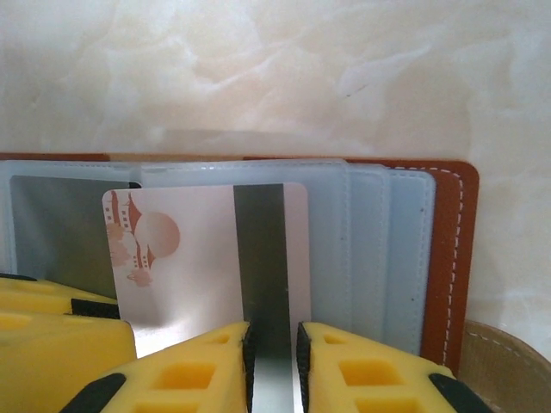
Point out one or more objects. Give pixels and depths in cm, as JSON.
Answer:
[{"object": "white credit card", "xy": [189, 258], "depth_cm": 9.1}]

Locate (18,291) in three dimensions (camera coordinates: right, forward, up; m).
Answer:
(-0.071, 0.093, -0.022)

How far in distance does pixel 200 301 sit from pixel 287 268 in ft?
0.088

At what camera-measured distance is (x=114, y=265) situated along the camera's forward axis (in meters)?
0.095

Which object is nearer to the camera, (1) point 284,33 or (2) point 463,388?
(2) point 463,388

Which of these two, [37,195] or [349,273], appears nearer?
[349,273]

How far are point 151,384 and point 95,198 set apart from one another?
2.35 inches

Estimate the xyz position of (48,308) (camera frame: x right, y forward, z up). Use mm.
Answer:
(-62, 91, -27)

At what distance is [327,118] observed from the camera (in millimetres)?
87

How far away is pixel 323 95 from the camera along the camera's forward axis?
86 mm

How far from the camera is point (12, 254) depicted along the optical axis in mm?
114

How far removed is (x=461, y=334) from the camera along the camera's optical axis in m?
0.083

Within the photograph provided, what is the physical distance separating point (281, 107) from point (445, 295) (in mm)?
63

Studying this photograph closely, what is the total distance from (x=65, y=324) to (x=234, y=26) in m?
0.084

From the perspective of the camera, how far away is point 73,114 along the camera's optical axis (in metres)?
0.106

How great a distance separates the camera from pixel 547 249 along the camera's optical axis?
79 millimetres

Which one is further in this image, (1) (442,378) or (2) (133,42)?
(2) (133,42)

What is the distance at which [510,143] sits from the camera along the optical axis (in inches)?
3.04
